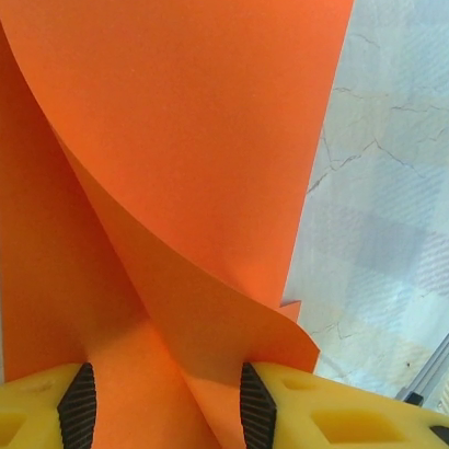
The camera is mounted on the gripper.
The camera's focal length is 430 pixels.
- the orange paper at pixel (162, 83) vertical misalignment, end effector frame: 5.9 centimeters up
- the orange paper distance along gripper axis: 2.1 centimeters
